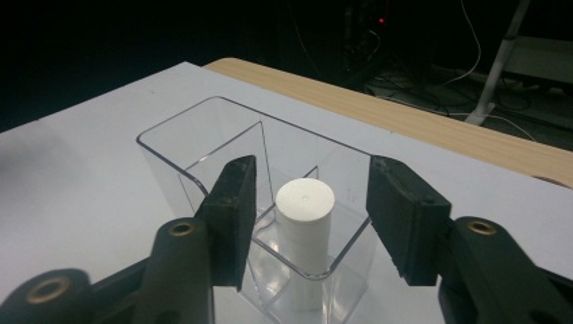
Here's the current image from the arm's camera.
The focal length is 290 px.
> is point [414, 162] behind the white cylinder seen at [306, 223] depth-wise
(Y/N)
Y
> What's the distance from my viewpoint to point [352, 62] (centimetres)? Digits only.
167.0
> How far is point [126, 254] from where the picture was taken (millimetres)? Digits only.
223
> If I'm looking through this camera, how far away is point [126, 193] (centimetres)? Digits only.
27.6
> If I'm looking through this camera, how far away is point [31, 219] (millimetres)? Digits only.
259
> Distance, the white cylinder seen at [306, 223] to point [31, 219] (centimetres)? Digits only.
28.1
